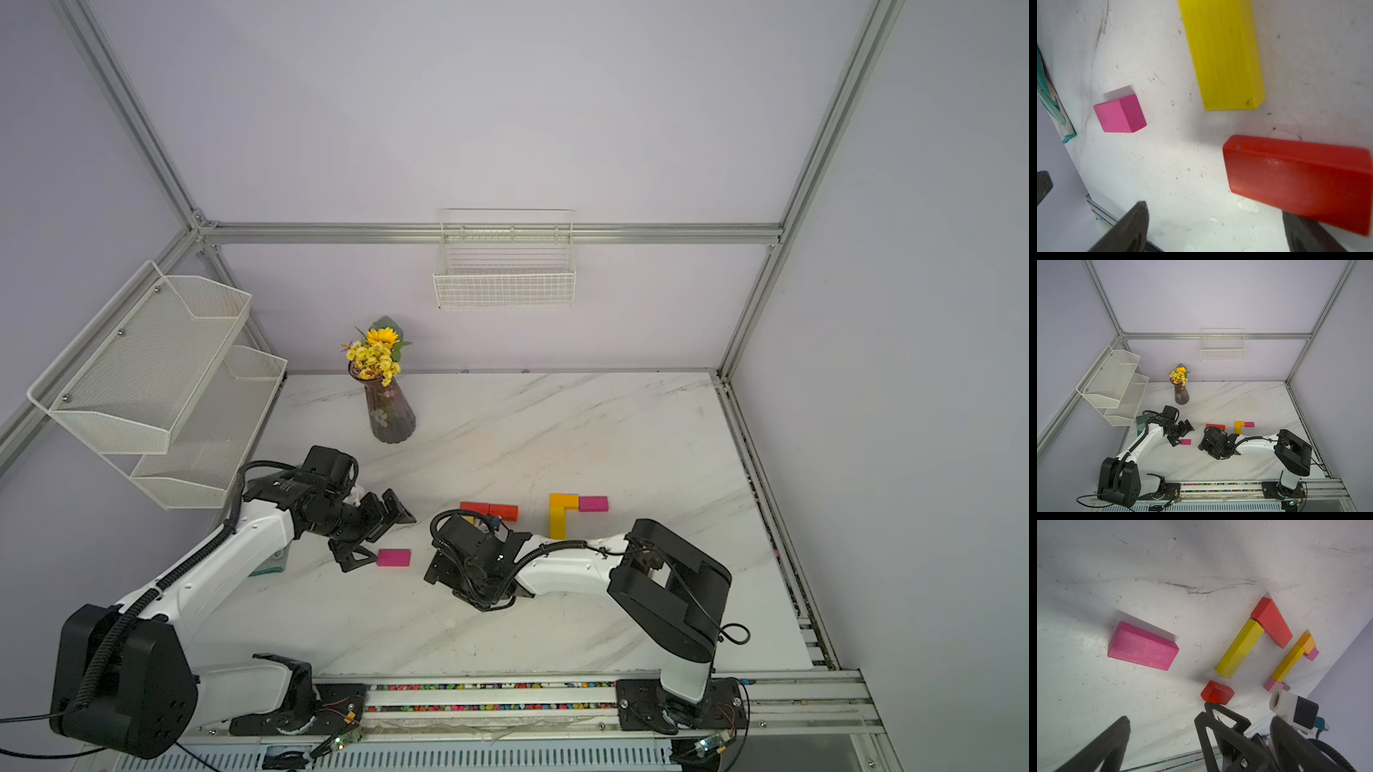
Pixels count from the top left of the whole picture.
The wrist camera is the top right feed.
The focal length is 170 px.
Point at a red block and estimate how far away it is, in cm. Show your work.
Location: (1300, 182)
Edge pixels: (1293, 214), (1301, 142)
Apparent size = sqrt((1301 - 1293)**2 + (214 - 142)**2) = 72 px
Real size ~ 3.2 cm
Depth = focal length * real size / apparent size = 170 * 3.2 / 72 = 7.6 cm
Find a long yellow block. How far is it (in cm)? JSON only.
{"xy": [1219, 35], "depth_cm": 6.9}
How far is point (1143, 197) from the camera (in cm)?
22.0
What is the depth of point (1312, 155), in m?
0.070
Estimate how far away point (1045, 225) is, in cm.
42.6
